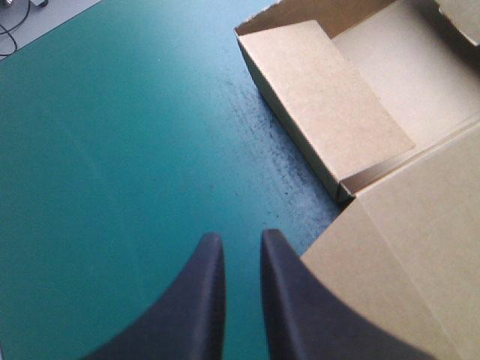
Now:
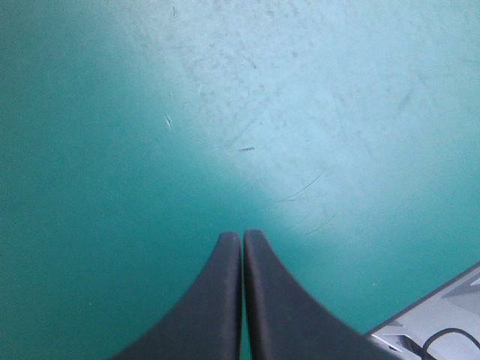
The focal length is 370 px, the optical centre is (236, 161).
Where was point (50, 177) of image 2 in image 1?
out of view
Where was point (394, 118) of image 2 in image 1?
out of view
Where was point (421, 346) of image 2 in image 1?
out of view
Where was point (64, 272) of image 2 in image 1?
out of view
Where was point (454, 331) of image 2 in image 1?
out of view
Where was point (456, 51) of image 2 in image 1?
out of view
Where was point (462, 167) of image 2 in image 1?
out of view
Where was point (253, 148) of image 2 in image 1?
out of view
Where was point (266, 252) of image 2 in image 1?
on the gripper
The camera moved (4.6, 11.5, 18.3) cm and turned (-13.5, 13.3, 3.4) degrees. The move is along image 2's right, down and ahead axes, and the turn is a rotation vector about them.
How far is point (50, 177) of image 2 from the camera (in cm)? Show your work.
Match in image 1: out of view, so can't triangulate
Estimated depth ≈ 22.7 cm
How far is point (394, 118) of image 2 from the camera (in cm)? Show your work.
Match in image 1: out of view, so can't triangulate
Estimated depth ≈ 22.1 cm
